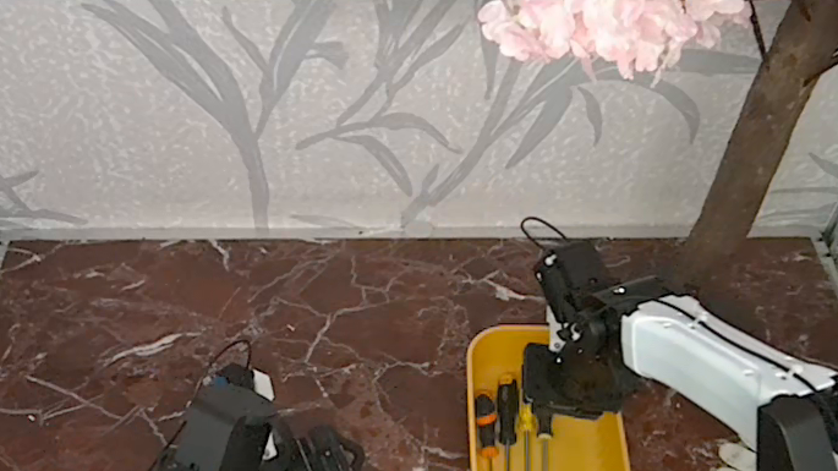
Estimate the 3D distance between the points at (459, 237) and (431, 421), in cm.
30.7
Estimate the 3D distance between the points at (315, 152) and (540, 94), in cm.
29.5
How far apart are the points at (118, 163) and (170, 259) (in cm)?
14.3
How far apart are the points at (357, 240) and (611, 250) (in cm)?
34.5
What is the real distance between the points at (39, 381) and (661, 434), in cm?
73.4
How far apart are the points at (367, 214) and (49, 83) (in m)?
0.440
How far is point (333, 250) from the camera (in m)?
1.216
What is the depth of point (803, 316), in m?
1.146
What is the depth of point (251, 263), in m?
1.204
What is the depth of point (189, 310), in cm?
115.1
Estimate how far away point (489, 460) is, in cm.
100.2
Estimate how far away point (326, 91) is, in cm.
110.0
